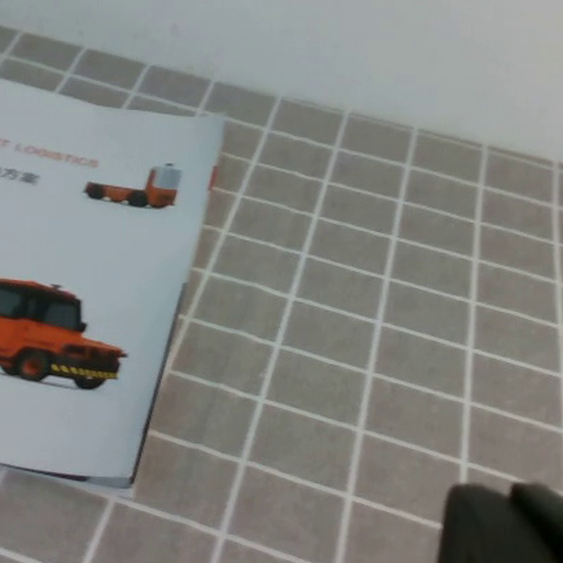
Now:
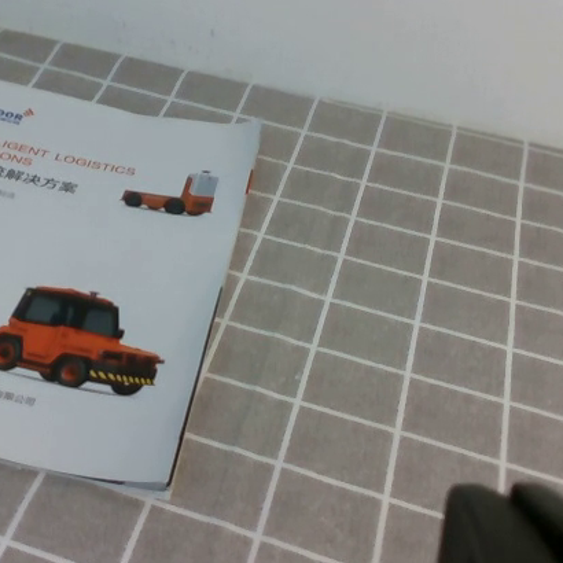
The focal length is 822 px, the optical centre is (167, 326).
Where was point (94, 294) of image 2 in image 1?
[56, 287]
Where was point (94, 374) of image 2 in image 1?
[56, 367]
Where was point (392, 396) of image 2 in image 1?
[354, 395]
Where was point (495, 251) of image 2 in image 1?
[454, 253]
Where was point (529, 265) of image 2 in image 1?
[488, 267]
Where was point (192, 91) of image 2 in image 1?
[155, 85]
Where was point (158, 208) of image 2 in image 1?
[121, 200]
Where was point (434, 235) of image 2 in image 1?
[395, 236]
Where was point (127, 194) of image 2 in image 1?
[89, 186]
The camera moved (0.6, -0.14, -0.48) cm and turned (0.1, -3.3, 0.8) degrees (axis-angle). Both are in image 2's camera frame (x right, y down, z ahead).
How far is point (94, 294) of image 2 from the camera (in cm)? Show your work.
In image 1: (56, 287)
Lens distortion: small
Without the rotation = (56, 287) rotated by (-0.1, 3.3, -0.8) degrees = (103, 290)
Parallax in x = 103 - 94 = 9 px, too small to triangulate
Depth ≈ 44.6 cm
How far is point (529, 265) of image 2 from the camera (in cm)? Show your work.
In image 1: (488, 267)
Lens distortion: small
Without the rotation = (488, 267) rotated by (-0.1, 3.3, -0.8) degrees = (543, 262)
Parallax in x = 543 - 529 = 14 px
Pixels from centre = 543 - 167 = 376 px
Depth = (focal length × move right - pixels from centre × move ahead) / parallax = (822 × 0.6 - 376 × (-0.48)) / 14 = (493.2 - (-180.48)) / 14 = 673.68 / 14 = 48.1 cm
